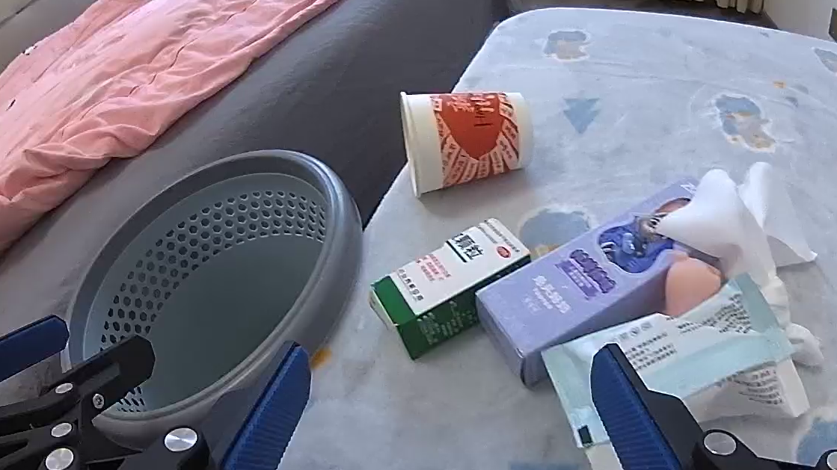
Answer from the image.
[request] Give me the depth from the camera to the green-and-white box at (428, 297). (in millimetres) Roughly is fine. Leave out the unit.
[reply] 222
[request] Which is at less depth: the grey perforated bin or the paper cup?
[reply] paper cup
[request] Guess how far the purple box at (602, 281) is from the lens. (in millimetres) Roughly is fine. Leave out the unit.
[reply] 209
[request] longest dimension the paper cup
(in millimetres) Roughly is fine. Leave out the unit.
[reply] 82
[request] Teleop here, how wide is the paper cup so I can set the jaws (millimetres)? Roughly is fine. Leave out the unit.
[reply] 57
